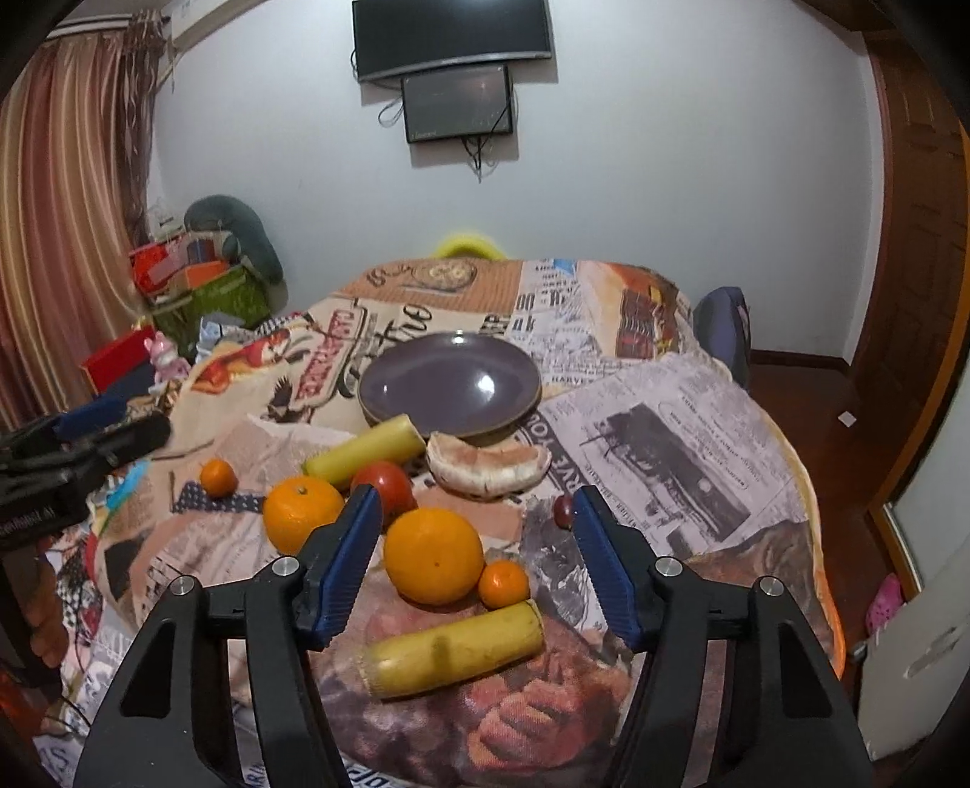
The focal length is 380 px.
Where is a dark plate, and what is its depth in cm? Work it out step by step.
Pixel: (459, 384)
Edges: (360, 384), (541, 384)
Apparent size = 541 - 360 = 181 px
Real size ≈ 19.3 cm
Distance = focal length * real size / apparent size = 380 * 19.3 / 181 = 40.5 cm
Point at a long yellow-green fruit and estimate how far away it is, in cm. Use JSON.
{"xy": [456, 652], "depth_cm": 16.4}
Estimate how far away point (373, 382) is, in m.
0.401
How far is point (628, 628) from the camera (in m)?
0.062
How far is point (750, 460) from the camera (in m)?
0.295
